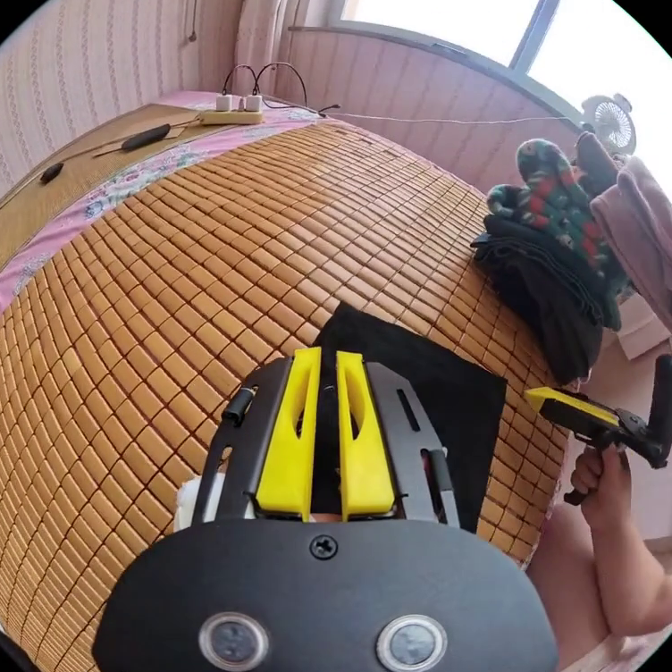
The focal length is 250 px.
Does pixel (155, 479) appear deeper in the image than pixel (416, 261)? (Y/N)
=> N
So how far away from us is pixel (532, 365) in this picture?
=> roughly 30.3 cm
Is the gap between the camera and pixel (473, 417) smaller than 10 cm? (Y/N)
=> N
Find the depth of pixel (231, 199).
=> roughly 36.5 cm
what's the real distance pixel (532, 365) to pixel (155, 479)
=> roughly 48.3 cm
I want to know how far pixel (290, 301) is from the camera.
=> roughly 28.1 cm
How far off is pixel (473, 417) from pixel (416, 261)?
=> roughly 23.4 cm
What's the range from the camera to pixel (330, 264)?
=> roughly 32.3 cm
